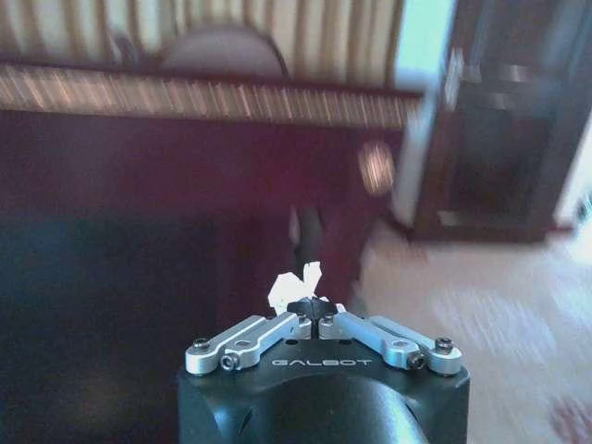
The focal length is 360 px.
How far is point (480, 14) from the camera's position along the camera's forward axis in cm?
158.5

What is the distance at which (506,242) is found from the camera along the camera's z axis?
7.089 ft

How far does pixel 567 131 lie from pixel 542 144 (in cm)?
13.1

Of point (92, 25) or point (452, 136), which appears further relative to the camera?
point (452, 136)

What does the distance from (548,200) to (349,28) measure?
1.497 m

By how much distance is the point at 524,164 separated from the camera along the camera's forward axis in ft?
6.464

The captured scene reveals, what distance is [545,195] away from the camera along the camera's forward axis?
207.4cm

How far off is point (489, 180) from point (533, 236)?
53.9 cm

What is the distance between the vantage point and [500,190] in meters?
2.015

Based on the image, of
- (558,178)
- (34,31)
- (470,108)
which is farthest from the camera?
(558,178)

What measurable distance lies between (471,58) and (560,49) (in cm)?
47.1

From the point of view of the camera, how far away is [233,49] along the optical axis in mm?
1276

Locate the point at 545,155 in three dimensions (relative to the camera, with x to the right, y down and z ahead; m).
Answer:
(1.376, -0.375, 1.956)

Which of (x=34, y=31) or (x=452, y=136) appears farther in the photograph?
(x=452, y=136)

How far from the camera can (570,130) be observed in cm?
188.8

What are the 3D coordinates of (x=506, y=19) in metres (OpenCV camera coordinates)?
(0.963, -0.924, 1.618)

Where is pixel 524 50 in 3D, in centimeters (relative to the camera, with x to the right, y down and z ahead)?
(110.0, -82.6, 170.1)

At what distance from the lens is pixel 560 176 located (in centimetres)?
204.0

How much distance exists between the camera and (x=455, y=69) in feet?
5.442

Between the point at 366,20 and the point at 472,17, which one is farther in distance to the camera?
the point at 366,20

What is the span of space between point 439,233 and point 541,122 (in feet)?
2.492

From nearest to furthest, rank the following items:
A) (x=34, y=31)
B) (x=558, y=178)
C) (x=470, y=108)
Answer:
(x=34, y=31), (x=470, y=108), (x=558, y=178)

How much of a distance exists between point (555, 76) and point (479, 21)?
0.519 meters
